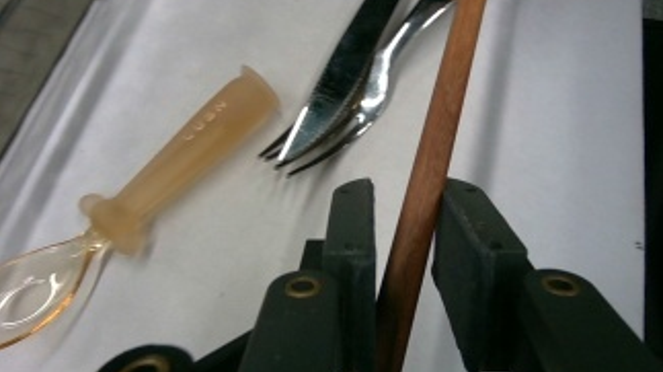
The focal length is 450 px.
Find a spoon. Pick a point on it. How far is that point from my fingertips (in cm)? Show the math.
Where the fingertips would meet: at (405, 212), depth ≈ 11.4 cm
Spoon: at (17, 296), depth ≈ 15.3 cm
Ahead = object depth − fingertip depth = 15.3 − 11.4 = 3.9 cm
Right of the fingertips ≈ -13.1 cm
Down from the fingertips ≈ 3.2 cm
Distance = √(ahead² + right² + down²) = √(3.9² + (-13.1)² + 3.2²) = 14.0 cm
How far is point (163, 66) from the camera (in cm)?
18.8
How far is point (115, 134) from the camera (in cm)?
17.6
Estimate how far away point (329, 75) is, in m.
0.17
